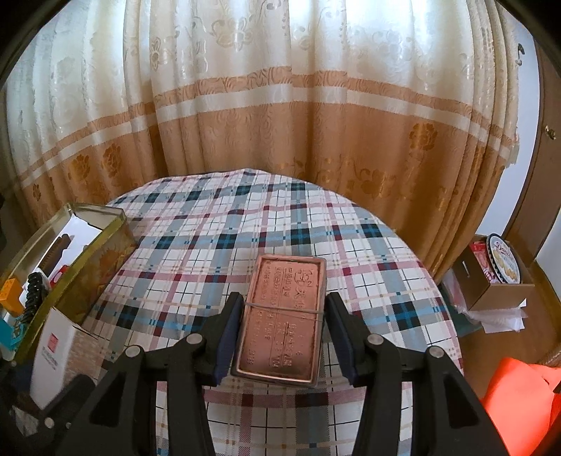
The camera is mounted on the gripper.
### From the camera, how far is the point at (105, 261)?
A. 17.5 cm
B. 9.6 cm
A

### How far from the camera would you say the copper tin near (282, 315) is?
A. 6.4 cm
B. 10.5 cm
B

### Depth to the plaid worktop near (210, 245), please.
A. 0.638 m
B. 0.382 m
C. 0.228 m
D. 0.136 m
C

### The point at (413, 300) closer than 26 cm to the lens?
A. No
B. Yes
B

